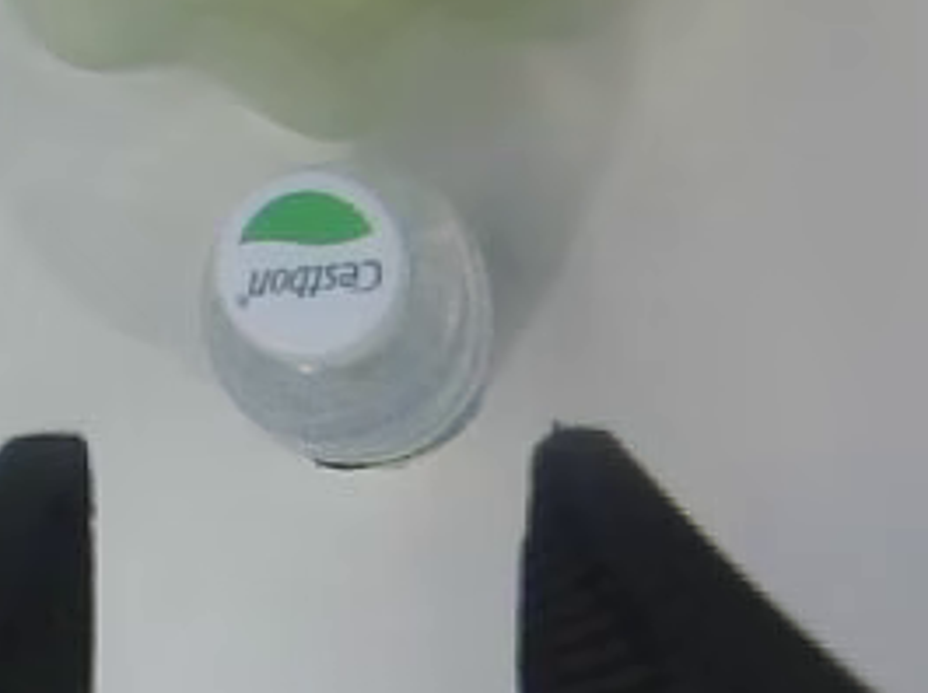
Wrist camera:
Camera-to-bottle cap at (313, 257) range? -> around 27.8 centimetres
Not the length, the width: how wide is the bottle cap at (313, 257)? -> around 3.1 centimetres
